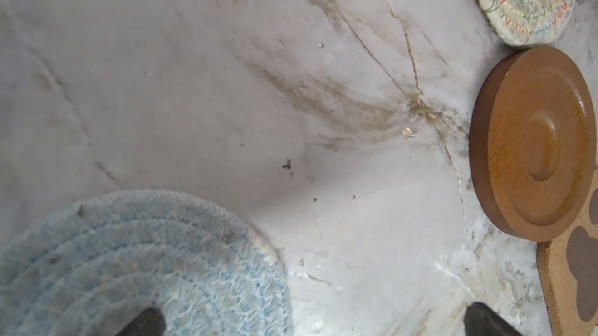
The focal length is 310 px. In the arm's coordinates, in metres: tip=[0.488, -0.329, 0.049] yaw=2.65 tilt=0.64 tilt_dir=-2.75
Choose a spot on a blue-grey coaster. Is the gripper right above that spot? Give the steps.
Blue-grey coaster: pixel (127, 279)
Spot straight below the gripper: (278, 292)
Gap right in the image ≈ -0.050 m
Gap up in the image ≈ 0.014 m
Image right, in the arm's axes = (cos(yaw), sin(yaw)) = (cos(2.65), sin(2.65)) = (-0.882, 0.472)
Image up, in the arm's axes = (-sin(yaw), cos(yaw)) = (-0.472, -0.882)
Move = gap right × image right + gap up × image up = -0.050 × (-0.882, 0.472) + 0.014 × (-0.472, -0.882) = (0.037, -0.036) m
Goal = tip + move = (0.488, -0.329) + (0.037, -0.036) = (0.525, -0.365) m
Distance to move = √(0.037² + (-0.036)²) = 0.052 m
Lined up (within 0.02 m)? 0.052 ≥ 0.02, so no
